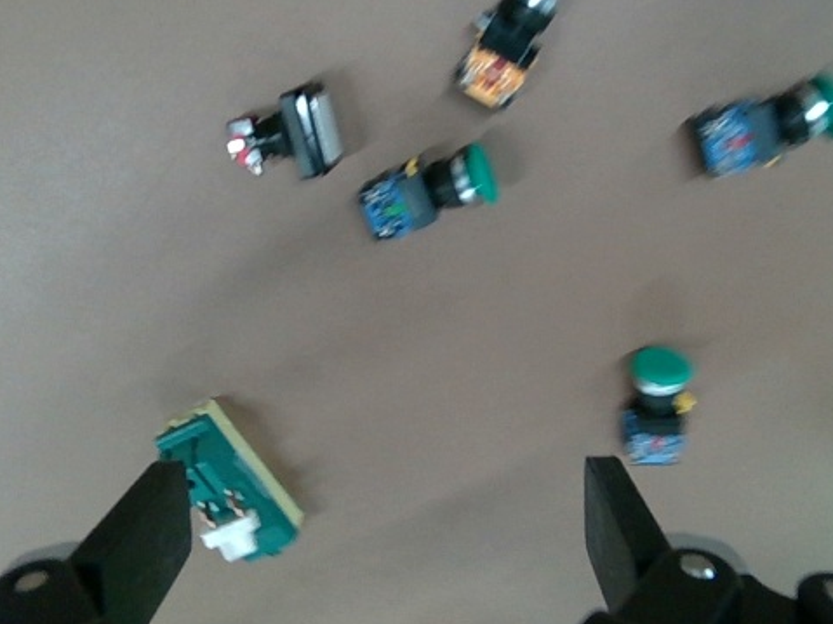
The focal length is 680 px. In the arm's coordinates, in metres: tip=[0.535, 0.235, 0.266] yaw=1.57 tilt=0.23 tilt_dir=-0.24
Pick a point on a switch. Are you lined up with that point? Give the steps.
Switch: at (230, 508)
Where the gripper would land: (431, 188)
Offset right in the picture ≈ -0.143 m
Offset up in the picture ≈ -0.230 m
Picture right, in the arm's axes = (cos(yaw), sin(yaw)) = (cos(1.57), sin(1.57)) = (0.001, 1.000)
Picture up, in the arm's axes = (-sin(yaw), cos(yaw)) = (-1.000, 0.001)
Move = offset right * picture right + offset up * picture up = -0.143 * (0.001, 1.000) + (-0.230) * (-1.000, 0.001) = (0.230, -0.143) m
Goal = tip + move = (0.535, 0.235) + (0.230, -0.143) = (0.765, 0.092) m
Distance to move = sqrt(0.230^2 + (-0.143)^2) = 0.271 m
Lined up (within 0.02 m)? 0.271 >= 0.02, so no
